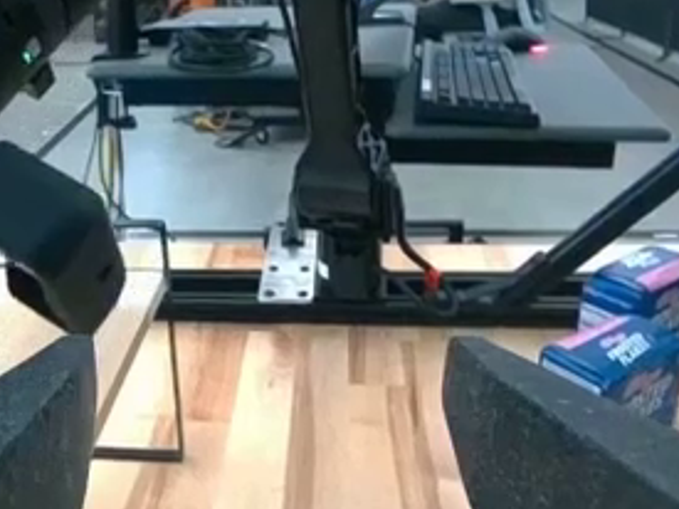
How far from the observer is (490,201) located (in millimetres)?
3082

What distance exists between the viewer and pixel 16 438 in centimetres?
7.1

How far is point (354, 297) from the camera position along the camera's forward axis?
0.739 m

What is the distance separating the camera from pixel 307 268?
0.786 metres

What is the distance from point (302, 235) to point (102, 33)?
21.96 inches

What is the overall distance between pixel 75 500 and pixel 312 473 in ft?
1.562

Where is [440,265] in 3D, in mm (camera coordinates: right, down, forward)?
(97, 10, 835)

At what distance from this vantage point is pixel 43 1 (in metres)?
0.236

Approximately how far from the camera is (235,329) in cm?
72.5

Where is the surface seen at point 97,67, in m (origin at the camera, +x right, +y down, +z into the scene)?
(-0.357, -0.276, 1.134)

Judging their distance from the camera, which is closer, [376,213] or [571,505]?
[571,505]

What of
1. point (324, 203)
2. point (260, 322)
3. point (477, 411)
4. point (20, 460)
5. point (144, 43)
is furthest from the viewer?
point (144, 43)

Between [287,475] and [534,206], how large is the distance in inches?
104.33

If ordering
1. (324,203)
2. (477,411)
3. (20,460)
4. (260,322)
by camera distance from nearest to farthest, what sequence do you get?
(20,460)
(477,411)
(324,203)
(260,322)

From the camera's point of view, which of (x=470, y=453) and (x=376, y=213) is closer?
(x=470, y=453)

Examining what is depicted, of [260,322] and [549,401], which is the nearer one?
[549,401]

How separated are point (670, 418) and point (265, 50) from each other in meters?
0.832

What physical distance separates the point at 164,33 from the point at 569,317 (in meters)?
0.789

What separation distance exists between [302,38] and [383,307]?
0.862ft

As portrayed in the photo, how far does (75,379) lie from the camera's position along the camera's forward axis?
0.289 feet

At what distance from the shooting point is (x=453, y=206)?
9.965ft

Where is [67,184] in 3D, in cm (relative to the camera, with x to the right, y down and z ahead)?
(-6.9, -1.8, 19.6)

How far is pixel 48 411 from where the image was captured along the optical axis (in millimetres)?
79
